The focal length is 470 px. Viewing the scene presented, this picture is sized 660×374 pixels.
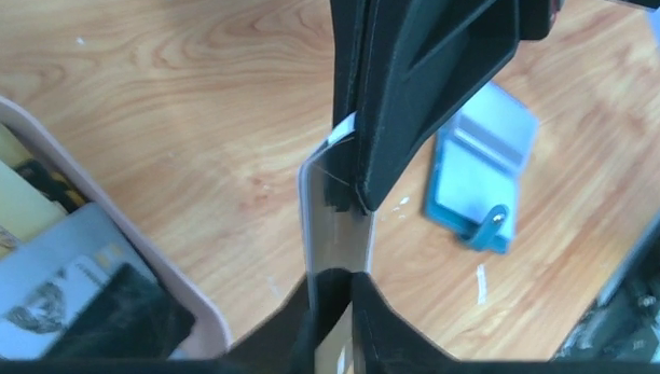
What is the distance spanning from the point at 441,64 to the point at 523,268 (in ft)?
1.134

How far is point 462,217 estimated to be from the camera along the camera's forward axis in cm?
39.0

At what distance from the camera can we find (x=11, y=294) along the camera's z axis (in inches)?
8.13

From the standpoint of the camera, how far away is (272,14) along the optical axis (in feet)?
1.121

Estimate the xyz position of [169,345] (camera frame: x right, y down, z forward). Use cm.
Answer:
(-8.7, 8.7, 25.1)

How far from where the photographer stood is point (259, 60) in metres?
0.328

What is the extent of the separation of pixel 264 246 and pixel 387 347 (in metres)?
0.228

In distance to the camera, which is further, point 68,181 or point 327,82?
point 327,82

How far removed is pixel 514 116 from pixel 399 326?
0.385 m

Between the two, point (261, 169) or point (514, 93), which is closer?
point (261, 169)

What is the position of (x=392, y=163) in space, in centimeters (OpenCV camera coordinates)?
(1.8, -0.7, 13.4)

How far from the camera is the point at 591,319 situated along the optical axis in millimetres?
478

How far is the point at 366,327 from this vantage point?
0.304 feet

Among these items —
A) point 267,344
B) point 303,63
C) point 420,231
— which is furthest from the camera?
point 420,231

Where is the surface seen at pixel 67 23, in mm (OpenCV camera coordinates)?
(-147, -91, 268)

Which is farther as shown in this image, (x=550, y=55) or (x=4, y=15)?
(x=550, y=55)

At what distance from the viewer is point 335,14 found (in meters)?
0.130

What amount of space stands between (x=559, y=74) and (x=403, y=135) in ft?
1.560

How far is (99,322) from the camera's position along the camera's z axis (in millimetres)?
229

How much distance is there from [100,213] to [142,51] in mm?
109

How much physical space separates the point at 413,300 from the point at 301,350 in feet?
0.958

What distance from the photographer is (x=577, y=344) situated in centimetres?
45.8

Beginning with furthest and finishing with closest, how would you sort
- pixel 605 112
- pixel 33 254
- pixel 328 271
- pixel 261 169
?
pixel 605 112 > pixel 261 169 > pixel 33 254 > pixel 328 271
